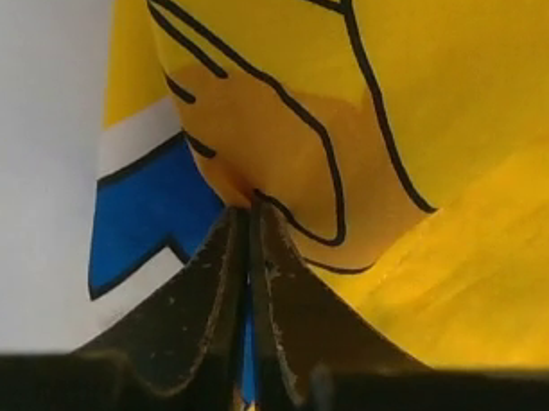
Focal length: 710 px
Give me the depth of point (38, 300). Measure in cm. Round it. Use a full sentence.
Seen from the camera, point (38, 300) lies at a depth of 17 cm.
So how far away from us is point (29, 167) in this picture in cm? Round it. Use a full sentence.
Point (29, 167) appears at a camera distance of 15 cm.
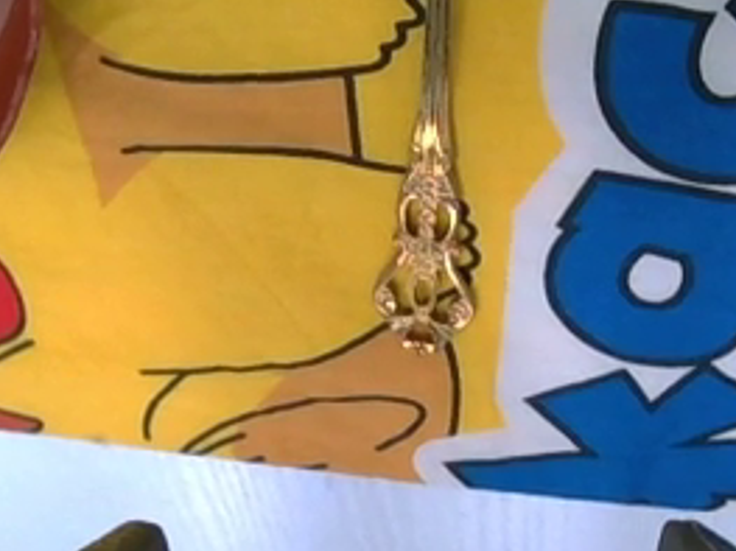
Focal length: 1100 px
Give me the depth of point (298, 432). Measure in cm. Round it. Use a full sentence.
Seen from the camera, point (298, 432) lies at a depth of 26 cm.
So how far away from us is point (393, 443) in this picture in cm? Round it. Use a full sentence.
Point (393, 443) appears at a camera distance of 26 cm.
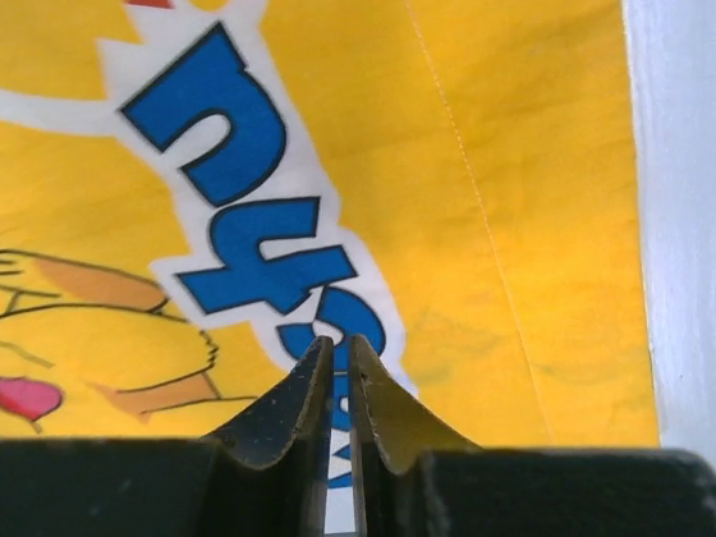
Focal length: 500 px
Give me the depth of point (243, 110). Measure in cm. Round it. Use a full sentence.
Seen from the camera, point (243, 110) lies at a depth of 14 cm.
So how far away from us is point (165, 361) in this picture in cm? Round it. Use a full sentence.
Point (165, 361) appears at a camera distance of 22 cm.
